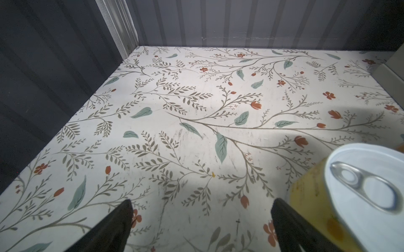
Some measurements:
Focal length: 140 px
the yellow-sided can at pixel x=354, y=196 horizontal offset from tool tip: Right 9.0 cm.
